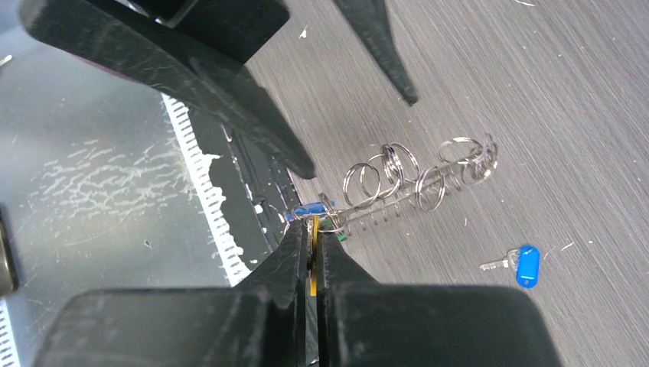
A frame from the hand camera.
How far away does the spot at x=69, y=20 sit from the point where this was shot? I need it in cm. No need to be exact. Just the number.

10

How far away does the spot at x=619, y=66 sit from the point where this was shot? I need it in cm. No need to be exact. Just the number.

40

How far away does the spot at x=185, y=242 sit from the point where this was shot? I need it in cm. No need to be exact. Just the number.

45

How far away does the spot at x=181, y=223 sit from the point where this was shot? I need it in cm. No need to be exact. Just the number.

46

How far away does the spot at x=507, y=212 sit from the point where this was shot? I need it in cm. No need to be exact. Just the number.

39

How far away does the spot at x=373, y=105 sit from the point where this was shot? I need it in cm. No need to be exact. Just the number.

44

